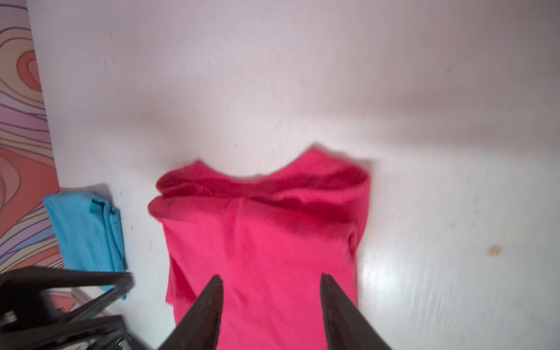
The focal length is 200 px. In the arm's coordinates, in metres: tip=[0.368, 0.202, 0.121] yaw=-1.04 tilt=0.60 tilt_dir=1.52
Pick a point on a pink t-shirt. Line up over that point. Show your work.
Pink t-shirt: pixel (263, 230)
Where the gripper would land: (319, 221)
Error right in the image ≈ -0.050 m
Error up in the image ≈ -0.014 m
Image right, in the arm's axes = (cos(yaw), sin(yaw)) = (cos(-1.04), sin(-1.04)) = (0.506, -0.862)
Image up, in the arm's axes = (-sin(yaw), cos(yaw)) = (0.862, 0.506)
Move = error right * image right + error up * image up = -0.050 * (0.506, -0.862) + (-0.014) * (0.862, 0.506) = (-0.037, 0.036) m
New position = tip + move = (0.368, 0.202) + (-0.037, 0.036) = (0.331, 0.238) m
Distance to move = sqrt((-0.037)^2 + 0.036^2) = 0.052 m
Already lined up (within 0.02 m)? 0.052 >= 0.02, so no
